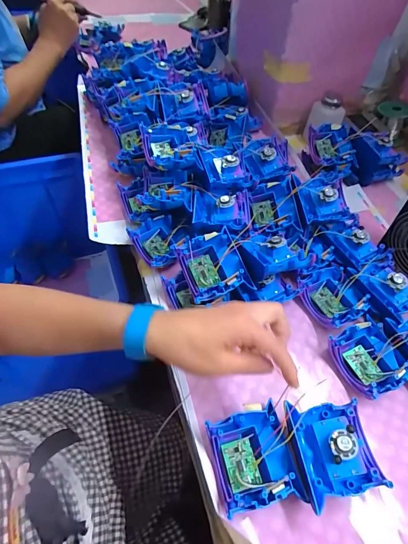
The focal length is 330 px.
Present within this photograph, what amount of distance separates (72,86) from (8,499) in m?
0.856

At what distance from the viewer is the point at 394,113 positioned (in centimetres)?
67.9

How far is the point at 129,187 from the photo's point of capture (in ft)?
1.815

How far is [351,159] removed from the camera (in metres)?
0.587

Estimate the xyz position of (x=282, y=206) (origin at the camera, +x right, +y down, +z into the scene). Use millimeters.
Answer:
(122, -104, 511)

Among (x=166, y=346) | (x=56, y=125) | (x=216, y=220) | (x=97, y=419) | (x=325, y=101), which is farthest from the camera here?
(x=56, y=125)

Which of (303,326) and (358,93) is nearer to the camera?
(303,326)

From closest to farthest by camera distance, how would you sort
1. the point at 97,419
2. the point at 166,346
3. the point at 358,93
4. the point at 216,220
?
the point at 166,346 < the point at 216,220 < the point at 97,419 < the point at 358,93

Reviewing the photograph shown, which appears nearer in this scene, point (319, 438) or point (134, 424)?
point (319, 438)

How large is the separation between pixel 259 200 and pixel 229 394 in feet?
0.976

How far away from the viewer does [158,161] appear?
46.7cm

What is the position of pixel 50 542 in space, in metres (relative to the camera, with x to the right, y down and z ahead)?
(-0.156, 0.275, 0.347)

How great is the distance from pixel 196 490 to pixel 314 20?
2.721 ft

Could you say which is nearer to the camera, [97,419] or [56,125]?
[97,419]

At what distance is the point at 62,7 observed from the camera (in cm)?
78.0

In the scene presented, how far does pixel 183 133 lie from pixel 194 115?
3.67 inches

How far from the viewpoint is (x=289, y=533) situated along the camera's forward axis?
1.037ft

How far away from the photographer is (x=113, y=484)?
0.497 metres

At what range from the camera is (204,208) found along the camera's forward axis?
514 millimetres

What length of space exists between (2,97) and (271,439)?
841 mm

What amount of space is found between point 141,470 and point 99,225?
1.305 ft

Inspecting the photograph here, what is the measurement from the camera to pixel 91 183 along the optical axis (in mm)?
590

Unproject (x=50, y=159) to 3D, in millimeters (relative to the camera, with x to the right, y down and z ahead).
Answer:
(-369, -272, 804)
